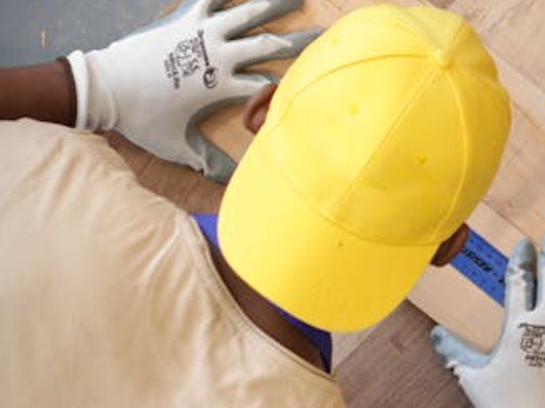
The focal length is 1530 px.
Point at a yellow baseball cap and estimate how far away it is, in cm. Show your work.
Pixel: (365, 165)
Edge pixels: (275, 302), (459, 15)
Apparent size = sqrt((459 - 275)^2 + (302 - 15)^2) = 341 px
True size: about 24.5 cm
Distance from the camera = focal length * true size / apparent size = 1530 * 24.5 / 341 = 109.9 cm
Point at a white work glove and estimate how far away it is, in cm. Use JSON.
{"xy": [535, 357], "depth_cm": 134.0}
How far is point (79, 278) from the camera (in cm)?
108.5
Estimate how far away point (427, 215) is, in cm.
111.2
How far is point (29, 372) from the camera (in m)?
1.063
